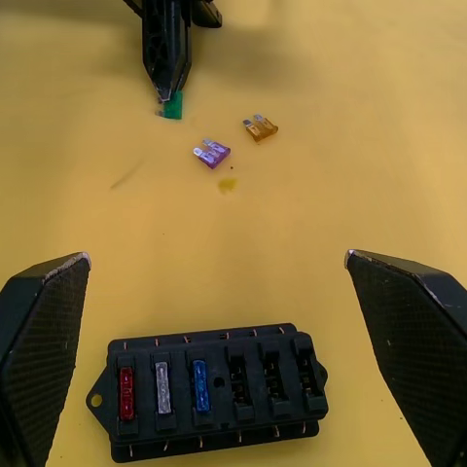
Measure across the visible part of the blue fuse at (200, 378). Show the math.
Physical span: about 2.0 cm
Endpoints: (199, 360), (203, 413)
Apparent span = sqrt((203 - 199)^2 + (413 - 360)^2) = 53 px
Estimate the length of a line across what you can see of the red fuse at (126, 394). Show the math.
Physical span: about 2.0 cm
Endpoints: (126, 367), (126, 420)
Apparent span = 420 - 367 = 53 px
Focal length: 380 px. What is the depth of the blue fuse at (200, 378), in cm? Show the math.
Depth = focal length * physical span / apparent span = 380 * 2.0 / 53 = 14.3 cm
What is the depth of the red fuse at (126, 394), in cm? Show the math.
Depth = focal length * physical span / apparent span = 380 * 2.0 / 53 = 14.3 cm
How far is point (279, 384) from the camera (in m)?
0.159
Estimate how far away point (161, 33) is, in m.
0.245
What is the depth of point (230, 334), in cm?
18.2
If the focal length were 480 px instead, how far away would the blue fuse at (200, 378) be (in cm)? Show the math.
Depth = focal length * physical span / apparent span = 480 * 2.0 / 53 = 18.1 cm
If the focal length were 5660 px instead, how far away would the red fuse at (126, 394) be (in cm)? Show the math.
Depth = focal length * physical span / apparent span = 5660 * 2.0 / 53 = 213.6 cm
